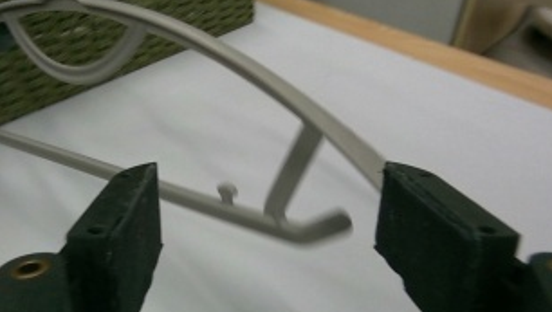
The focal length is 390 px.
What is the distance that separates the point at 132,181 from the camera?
9.0cm

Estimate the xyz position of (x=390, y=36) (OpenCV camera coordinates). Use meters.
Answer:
(0.155, -0.163, 0.558)

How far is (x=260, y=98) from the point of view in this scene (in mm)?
424

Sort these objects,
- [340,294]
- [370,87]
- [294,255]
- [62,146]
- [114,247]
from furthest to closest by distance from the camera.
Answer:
[370,87] → [62,146] → [294,255] → [340,294] → [114,247]

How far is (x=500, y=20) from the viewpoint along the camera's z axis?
5.320 ft

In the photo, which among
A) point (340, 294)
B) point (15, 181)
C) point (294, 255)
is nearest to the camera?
point (340, 294)

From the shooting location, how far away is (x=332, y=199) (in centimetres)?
31.6

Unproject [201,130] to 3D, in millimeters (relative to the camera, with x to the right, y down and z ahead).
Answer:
(-75, -25, 383)

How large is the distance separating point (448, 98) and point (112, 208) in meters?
0.404

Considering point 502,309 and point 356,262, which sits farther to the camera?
point 356,262

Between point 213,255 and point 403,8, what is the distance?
148.6cm

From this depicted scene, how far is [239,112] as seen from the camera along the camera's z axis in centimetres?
40.4

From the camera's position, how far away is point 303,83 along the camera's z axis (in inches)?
17.40

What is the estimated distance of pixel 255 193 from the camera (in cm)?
31.9

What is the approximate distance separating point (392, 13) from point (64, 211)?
4.978 ft

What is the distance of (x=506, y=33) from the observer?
173.9cm

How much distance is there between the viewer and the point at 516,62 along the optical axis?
1.630 m

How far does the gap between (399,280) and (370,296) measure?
0.023 metres

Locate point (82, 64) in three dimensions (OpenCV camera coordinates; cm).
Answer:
(-21.7, -10.3, 42.0)

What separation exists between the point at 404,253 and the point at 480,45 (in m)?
1.764

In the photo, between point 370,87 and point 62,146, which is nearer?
point 62,146

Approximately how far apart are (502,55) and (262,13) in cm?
143.3

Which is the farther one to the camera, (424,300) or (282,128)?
(282,128)
